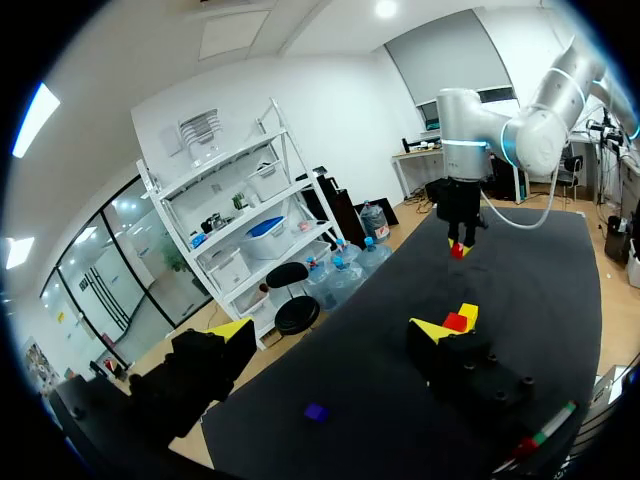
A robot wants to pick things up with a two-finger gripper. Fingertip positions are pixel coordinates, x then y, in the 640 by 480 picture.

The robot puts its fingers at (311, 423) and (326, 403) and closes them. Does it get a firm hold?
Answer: Yes

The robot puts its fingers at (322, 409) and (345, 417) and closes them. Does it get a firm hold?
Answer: No

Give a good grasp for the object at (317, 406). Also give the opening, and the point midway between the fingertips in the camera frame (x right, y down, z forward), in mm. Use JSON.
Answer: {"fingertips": [[305, 405], [332, 424]], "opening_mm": 77, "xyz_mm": [-22, 325, 304]}

